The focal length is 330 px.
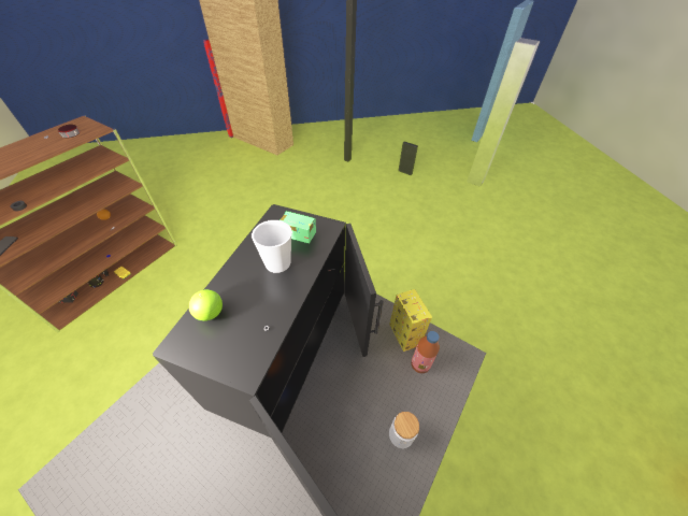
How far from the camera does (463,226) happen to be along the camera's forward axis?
257.1 cm

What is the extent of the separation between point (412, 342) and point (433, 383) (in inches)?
5.08

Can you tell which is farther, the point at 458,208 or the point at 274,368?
the point at 458,208

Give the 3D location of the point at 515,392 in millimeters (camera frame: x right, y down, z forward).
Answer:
(902, 709, 1713)

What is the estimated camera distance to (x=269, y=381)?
782mm

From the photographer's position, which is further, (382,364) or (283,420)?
(382,364)

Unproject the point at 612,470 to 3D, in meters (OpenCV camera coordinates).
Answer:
(1.224, 0.969, 1.487)

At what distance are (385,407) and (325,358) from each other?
22.5 centimetres

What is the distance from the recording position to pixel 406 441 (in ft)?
2.559

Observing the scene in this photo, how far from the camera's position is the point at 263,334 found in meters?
0.682

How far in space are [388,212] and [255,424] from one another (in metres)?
2.116

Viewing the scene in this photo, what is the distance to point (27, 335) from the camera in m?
1.892

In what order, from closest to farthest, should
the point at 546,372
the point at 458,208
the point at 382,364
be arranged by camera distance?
the point at 382,364 → the point at 546,372 → the point at 458,208

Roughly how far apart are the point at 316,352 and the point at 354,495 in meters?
0.375

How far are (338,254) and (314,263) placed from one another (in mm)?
213

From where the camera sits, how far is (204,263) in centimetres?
227.6

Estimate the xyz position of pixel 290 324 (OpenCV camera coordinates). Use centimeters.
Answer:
(-11.4, 14.2, 70.0)

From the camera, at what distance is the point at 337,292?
3.800ft

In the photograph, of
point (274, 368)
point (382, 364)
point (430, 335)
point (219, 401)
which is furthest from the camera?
point (382, 364)

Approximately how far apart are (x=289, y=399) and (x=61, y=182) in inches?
68.17

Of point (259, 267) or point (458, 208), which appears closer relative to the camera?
point (259, 267)

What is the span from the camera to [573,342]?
1913 mm

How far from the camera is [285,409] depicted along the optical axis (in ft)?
2.939
